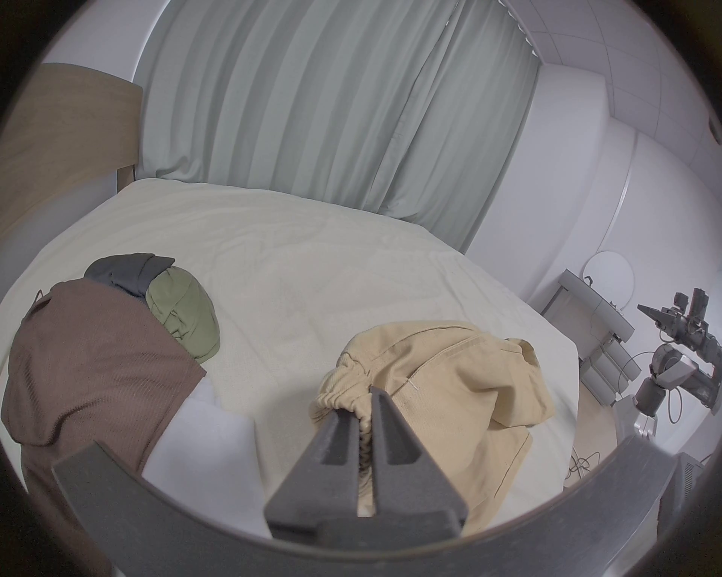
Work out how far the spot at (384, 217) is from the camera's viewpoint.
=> 127.2 cm
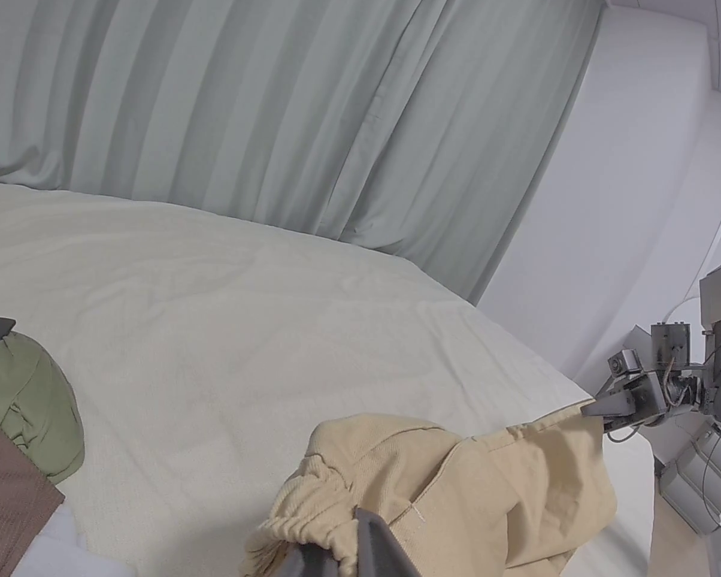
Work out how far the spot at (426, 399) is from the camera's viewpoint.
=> 44.9 cm
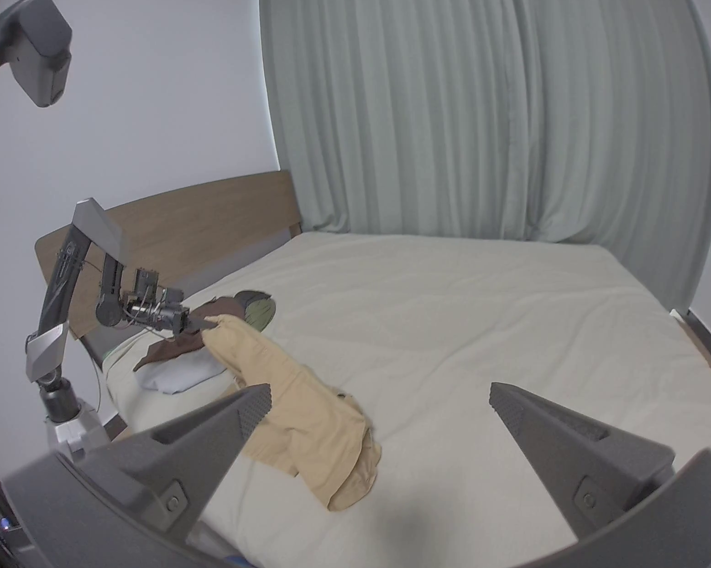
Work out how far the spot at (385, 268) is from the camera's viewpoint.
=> 100.9 cm
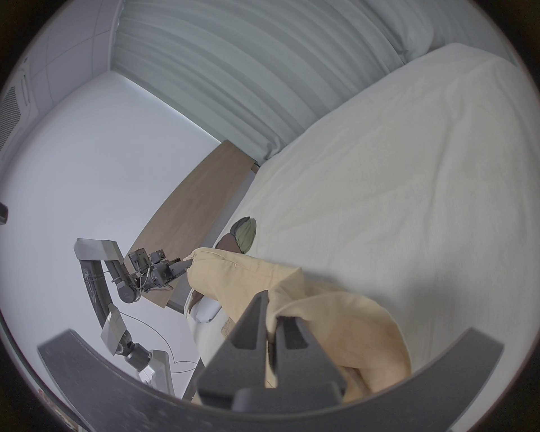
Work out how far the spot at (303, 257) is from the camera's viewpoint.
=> 30.4 cm
